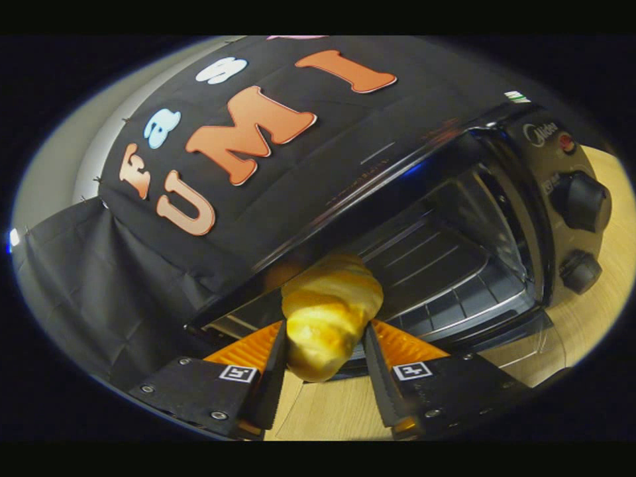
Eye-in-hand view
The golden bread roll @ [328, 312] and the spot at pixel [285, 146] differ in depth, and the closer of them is the golden bread roll @ [328, 312].
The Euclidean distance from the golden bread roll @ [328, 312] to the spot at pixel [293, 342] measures 0.030m.
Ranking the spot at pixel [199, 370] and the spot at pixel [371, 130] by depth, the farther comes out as the spot at pixel [371, 130].
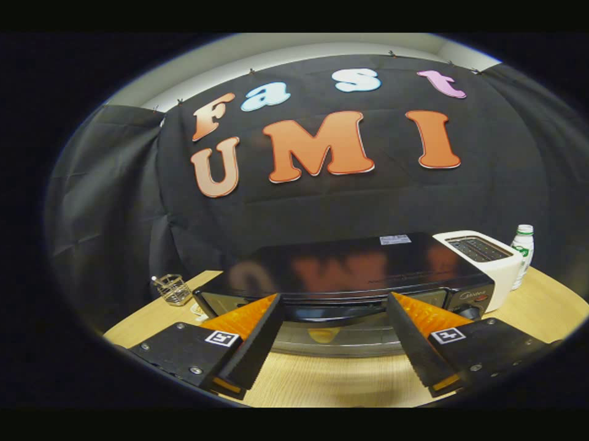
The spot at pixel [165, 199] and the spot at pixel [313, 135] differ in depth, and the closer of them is the spot at pixel [313, 135].
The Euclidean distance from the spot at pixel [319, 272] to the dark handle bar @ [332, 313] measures 0.092m.
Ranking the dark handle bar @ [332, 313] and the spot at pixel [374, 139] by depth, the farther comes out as the spot at pixel [374, 139].
